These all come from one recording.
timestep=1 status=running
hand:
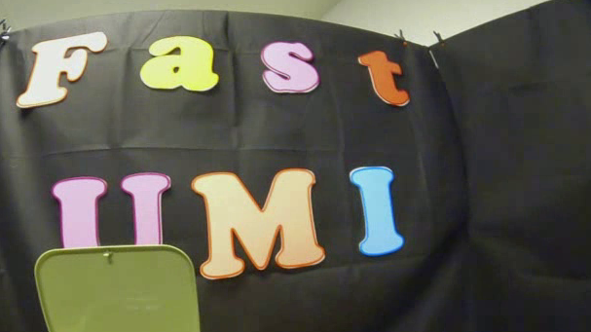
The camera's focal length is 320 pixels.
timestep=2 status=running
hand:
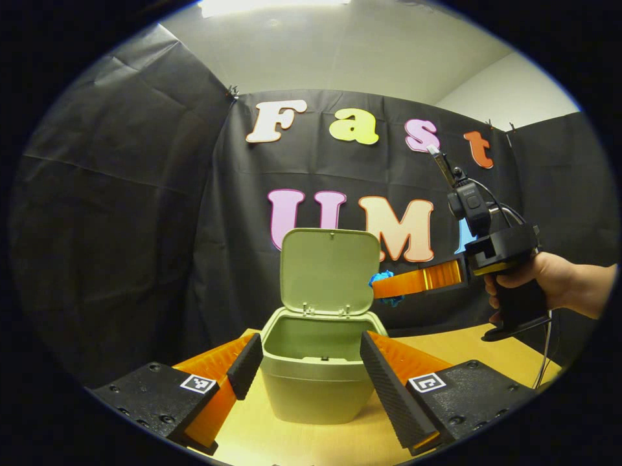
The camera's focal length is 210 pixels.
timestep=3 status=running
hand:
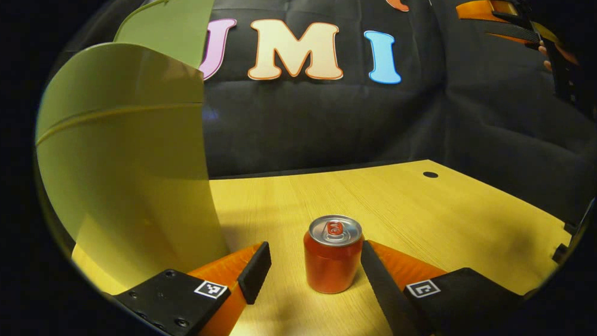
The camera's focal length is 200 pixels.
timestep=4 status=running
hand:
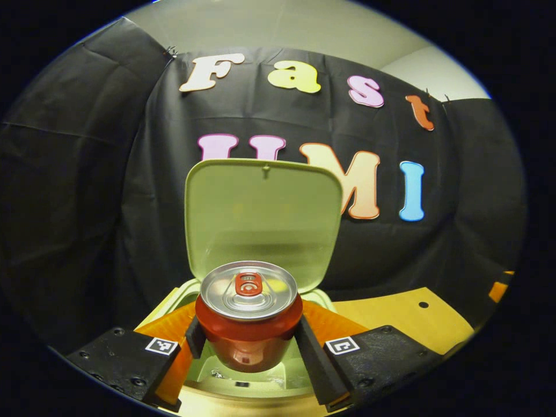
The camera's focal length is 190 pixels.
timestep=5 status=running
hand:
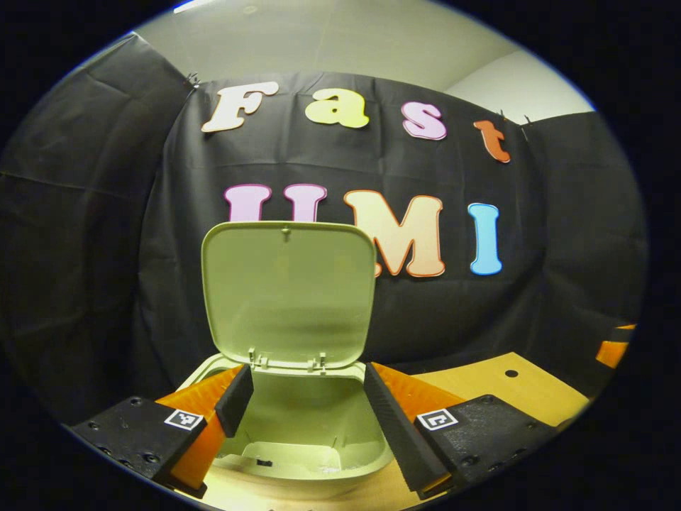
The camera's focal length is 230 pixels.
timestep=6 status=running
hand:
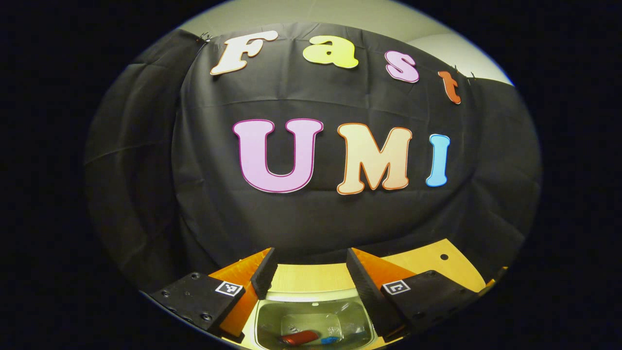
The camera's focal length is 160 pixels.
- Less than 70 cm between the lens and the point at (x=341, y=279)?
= yes
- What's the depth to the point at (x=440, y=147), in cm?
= 51.0
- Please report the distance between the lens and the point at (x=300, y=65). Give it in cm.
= 41.7
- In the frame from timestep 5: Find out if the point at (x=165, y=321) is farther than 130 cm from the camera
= no
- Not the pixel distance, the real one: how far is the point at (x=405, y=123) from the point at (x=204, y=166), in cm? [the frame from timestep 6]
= 81.9
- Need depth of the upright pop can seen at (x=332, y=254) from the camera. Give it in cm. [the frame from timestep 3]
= 14.6
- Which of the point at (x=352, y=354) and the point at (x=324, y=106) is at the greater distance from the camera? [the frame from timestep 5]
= point at (x=324, y=106)
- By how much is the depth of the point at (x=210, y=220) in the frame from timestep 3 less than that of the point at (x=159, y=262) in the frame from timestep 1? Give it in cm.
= 7.8
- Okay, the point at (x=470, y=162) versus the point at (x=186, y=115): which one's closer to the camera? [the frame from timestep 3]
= point at (x=186, y=115)
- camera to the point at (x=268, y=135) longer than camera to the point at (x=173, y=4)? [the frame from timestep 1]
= no
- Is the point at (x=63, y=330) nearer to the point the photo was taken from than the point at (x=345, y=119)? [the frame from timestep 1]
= yes
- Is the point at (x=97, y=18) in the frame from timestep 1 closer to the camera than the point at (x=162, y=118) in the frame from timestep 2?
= no
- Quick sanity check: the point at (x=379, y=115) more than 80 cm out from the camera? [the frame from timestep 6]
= no
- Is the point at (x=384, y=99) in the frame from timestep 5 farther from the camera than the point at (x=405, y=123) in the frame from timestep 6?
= yes
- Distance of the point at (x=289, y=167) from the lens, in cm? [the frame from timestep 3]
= 68.3
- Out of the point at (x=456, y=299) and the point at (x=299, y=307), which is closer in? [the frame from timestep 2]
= point at (x=299, y=307)
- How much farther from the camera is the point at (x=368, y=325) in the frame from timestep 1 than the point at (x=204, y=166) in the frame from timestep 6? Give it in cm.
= 29.0
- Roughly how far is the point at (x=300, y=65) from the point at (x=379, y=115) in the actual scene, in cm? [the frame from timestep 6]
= 36.5
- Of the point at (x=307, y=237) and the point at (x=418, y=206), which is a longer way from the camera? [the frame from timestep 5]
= point at (x=418, y=206)
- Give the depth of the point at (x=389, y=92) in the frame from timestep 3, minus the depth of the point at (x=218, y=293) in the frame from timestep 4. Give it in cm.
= 52.7
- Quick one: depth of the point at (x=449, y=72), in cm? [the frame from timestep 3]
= 57.9
